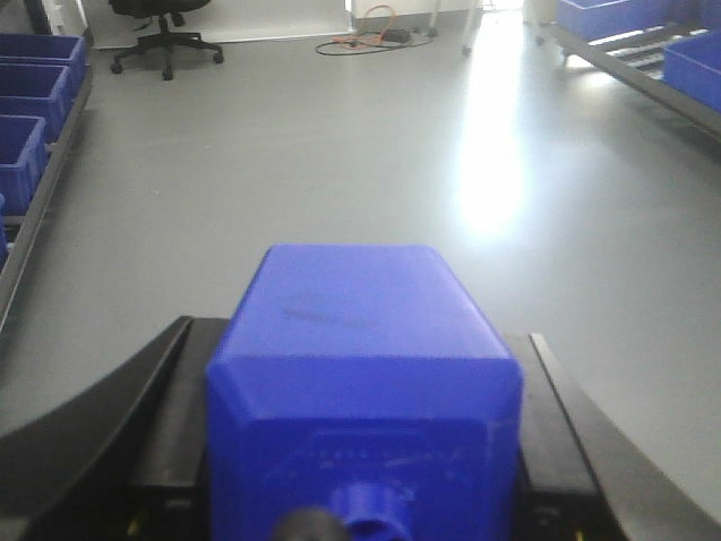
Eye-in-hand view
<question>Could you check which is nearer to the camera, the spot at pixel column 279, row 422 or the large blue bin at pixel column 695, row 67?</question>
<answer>Between the large blue bin at pixel column 695, row 67 and the spot at pixel column 279, row 422, the nearer to the camera turns out to be the spot at pixel column 279, row 422.</answer>
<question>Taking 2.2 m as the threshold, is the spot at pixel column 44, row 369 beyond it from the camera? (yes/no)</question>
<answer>No.</answer>
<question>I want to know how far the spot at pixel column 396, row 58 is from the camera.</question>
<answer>In camera coordinates, the spot at pixel column 396, row 58 has a depth of 3.28 m.</answer>
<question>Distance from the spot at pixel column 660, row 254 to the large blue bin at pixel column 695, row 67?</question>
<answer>Straight-line distance, the large blue bin at pixel column 695, row 67 to the spot at pixel column 660, row 254: 0.86 m.</answer>
